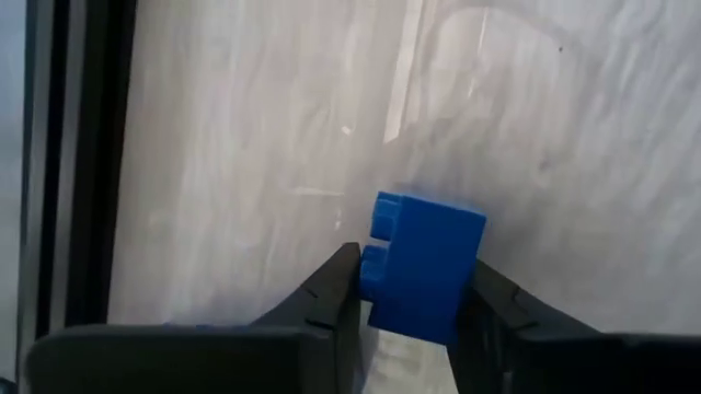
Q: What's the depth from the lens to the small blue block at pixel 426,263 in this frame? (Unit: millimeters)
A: Around 79 millimeters.
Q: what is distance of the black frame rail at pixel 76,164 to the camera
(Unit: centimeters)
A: Close to 11.7 centimeters.
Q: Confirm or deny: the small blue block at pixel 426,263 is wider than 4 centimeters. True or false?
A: false
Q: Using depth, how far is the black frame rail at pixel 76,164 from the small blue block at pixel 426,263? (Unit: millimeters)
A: About 118 millimeters apart.
